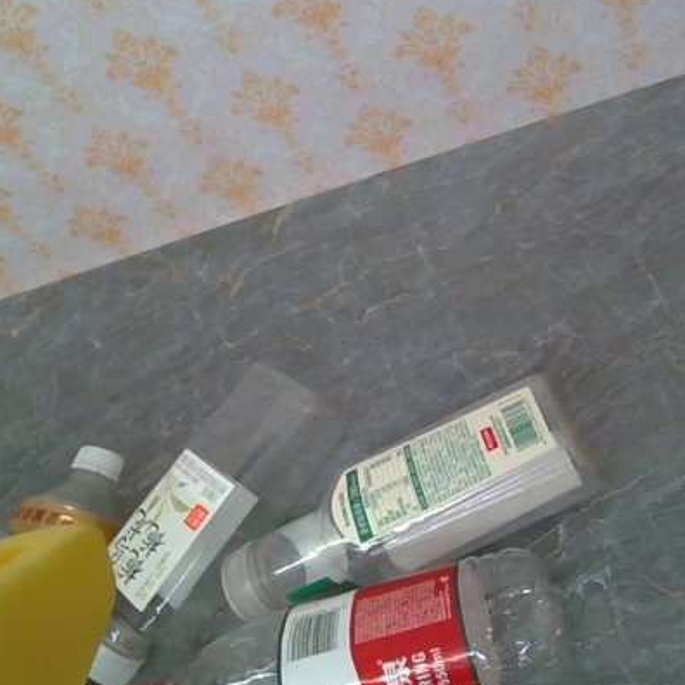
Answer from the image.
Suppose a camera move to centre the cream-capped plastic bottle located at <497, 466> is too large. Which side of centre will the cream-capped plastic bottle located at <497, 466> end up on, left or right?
left
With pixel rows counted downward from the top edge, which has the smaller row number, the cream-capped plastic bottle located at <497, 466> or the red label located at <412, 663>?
the cream-capped plastic bottle
